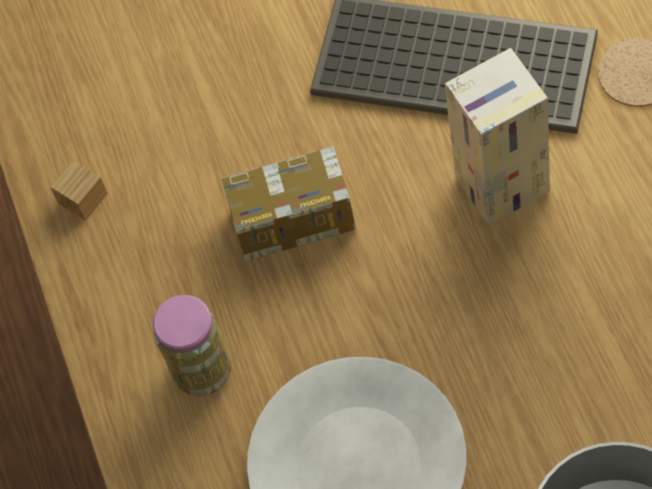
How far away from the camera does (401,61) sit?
2169mm

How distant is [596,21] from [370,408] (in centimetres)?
52.6

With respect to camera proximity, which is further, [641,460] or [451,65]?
[451,65]

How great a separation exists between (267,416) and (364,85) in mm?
405

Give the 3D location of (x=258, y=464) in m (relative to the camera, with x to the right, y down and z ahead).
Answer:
(-0.068, 0.223, 1.968)

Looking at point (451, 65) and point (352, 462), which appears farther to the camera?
point (451, 65)

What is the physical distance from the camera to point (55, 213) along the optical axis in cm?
215.1

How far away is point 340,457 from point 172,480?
0.572 ft

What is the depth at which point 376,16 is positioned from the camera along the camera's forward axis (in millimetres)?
2200

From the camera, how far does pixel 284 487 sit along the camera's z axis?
1.965 meters

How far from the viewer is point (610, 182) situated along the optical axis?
6.856ft

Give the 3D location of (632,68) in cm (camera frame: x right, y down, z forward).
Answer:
(33.8, -19.5, 214.6)

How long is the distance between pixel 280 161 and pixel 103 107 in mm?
259

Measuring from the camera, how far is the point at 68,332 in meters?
2.082

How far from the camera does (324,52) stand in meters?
2.189

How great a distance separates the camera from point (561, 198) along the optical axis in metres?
2.088

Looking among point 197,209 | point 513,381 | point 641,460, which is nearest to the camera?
point 641,460
